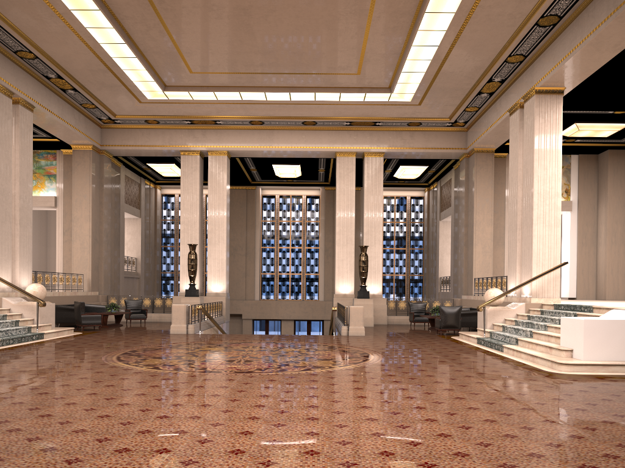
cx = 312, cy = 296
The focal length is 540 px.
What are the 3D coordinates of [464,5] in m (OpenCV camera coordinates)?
(3.23, -6.16, 11.41)

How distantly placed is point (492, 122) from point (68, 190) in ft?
49.6

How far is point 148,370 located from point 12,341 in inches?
206

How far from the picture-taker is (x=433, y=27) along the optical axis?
12345mm

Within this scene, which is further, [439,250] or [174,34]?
[439,250]

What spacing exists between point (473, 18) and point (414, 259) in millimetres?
16009

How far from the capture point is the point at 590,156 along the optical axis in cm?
1985

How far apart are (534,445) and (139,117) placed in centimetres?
1818

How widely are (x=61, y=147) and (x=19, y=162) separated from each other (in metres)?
5.53

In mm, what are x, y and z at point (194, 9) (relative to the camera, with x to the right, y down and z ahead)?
(-2616, -6350, 11912)

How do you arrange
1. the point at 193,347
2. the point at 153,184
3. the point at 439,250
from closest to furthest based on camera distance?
the point at 193,347
the point at 439,250
the point at 153,184

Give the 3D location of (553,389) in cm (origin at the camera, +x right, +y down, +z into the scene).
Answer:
(308, 120, 685)

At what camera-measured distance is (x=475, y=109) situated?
57.9 feet

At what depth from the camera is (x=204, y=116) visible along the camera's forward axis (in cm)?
1884

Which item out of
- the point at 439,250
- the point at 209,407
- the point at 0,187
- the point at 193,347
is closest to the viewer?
the point at 209,407

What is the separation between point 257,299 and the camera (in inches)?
1053

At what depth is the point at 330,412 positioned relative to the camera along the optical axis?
5.46 metres

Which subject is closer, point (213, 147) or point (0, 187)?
point (0, 187)

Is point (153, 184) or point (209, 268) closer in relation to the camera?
point (209, 268)

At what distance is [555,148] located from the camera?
1344 centimetres

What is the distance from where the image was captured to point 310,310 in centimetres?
2633

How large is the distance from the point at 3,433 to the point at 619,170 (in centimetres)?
2071

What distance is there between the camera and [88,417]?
5.15m
